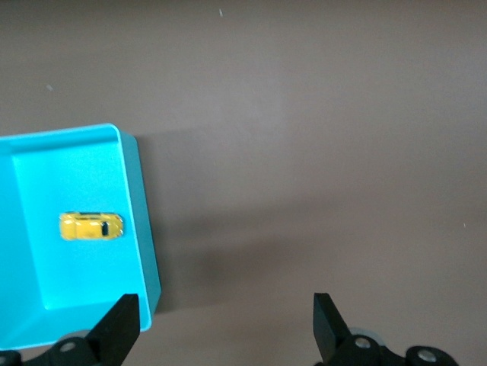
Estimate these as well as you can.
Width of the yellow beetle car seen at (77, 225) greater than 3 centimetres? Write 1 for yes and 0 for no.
1
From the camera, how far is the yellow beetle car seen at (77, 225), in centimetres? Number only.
48.9
